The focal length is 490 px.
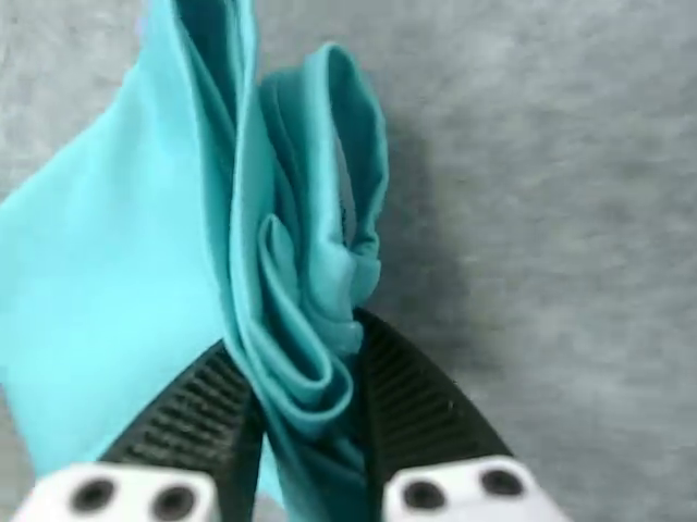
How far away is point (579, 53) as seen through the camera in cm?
13.8

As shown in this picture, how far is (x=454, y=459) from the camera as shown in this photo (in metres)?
0.08

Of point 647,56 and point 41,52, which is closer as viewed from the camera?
point 647,56

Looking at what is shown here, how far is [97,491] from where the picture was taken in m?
0.07

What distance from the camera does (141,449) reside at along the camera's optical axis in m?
0.08

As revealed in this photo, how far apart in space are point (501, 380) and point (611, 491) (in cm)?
4.8

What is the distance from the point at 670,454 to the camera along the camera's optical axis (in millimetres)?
149

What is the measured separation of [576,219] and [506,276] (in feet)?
0.08

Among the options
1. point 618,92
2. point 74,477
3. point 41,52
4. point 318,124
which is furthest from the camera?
point 41,52

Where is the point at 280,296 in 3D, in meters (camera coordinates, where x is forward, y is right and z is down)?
(0.108, -0.014, 0.009)

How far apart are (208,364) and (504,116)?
0.11 meters

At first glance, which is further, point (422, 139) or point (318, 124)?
point (422, 139)

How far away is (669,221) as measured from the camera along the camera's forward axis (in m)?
0.14

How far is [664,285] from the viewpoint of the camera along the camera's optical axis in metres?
0.14

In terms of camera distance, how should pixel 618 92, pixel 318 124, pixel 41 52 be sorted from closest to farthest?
1. pixel 318 124
2. pixel 618 92
3. pixel 41 52

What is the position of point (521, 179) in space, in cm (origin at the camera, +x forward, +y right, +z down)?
(14.7, 5.2, -2.3)

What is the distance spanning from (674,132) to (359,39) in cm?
9.3

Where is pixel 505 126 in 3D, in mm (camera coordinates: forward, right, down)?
(145, 47, -38)

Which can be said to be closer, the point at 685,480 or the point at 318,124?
the point at 318,124

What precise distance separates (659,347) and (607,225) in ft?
0.13

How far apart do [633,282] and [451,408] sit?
0.08m

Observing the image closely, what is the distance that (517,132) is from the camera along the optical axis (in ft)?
0.47

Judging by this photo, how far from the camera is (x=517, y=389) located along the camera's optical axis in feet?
0.51
